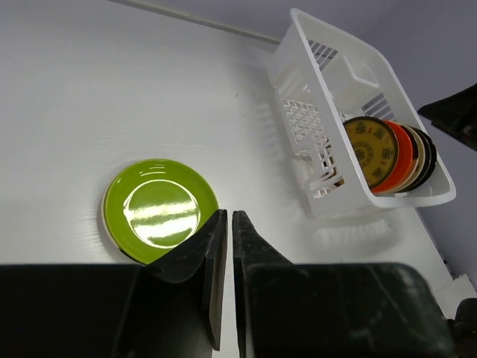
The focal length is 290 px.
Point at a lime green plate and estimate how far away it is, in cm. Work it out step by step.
Pixel: (158, 201)
Opposite edges: (110, 235), (198, 173)
Size in the image = sqrt((198 - 110)^2 + (235 - 173)^2) = 108 px
Real size: about 14.8 cm
Depth = focal length * real size / size in the image = 290 * 14.8 / 108 = 39.7 cm
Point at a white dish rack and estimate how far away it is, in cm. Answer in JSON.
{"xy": [345, 83], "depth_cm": 68.0}
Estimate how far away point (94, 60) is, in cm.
45.1
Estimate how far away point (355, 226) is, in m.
0.594
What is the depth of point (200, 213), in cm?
41.7
